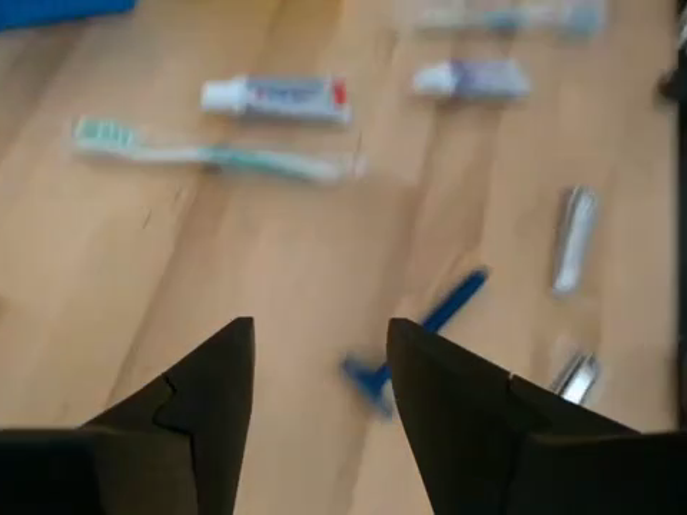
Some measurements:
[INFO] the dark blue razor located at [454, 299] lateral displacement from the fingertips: Right 9.4 centimetres
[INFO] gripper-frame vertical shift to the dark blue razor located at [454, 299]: Down 6.2 centimetres
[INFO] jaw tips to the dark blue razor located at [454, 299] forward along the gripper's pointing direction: 16.0 centimetres
